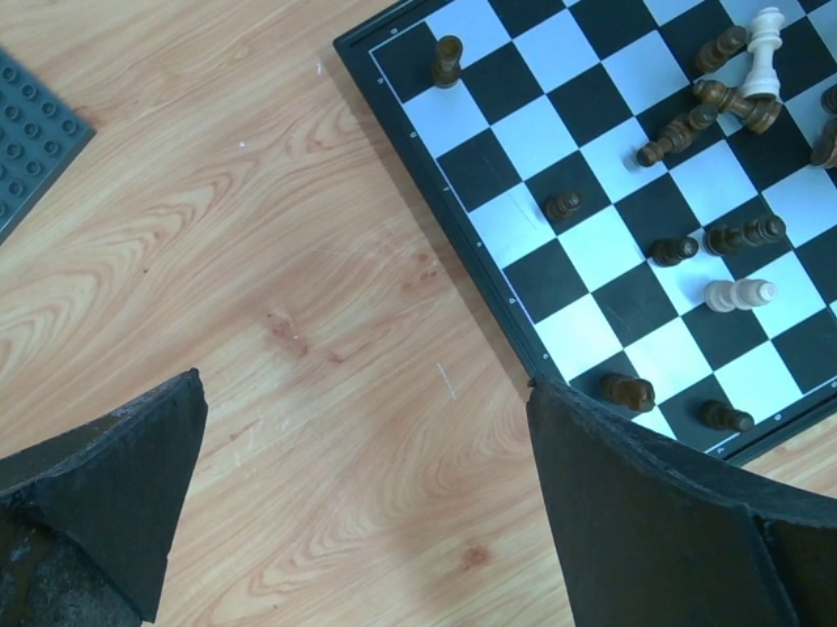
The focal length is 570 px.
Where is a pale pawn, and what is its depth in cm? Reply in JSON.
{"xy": [747, 293], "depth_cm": 27.5}
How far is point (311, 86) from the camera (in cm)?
33.6
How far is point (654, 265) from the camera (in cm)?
30.7
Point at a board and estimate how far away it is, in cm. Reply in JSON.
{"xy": [578, 72], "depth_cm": 31.0}
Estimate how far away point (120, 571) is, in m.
0.098
